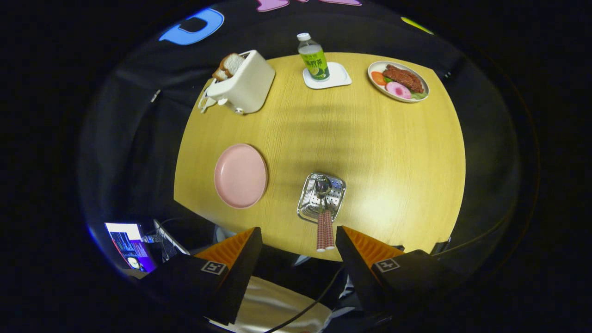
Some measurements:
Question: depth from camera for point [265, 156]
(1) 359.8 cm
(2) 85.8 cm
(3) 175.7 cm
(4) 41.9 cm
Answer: (4) 41.9 cm

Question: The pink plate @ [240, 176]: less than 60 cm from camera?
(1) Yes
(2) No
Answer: (1) Yes

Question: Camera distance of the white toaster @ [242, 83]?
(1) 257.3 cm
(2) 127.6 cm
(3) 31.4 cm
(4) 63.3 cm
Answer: (3) 31.4 cm

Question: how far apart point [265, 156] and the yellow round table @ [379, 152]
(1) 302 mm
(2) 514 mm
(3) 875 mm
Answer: (1) 302 mm

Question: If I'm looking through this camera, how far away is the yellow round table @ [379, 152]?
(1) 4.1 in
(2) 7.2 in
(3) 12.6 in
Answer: (3) 12.6 in

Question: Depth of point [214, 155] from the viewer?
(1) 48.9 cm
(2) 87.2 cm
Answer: (1) 48.9 cm

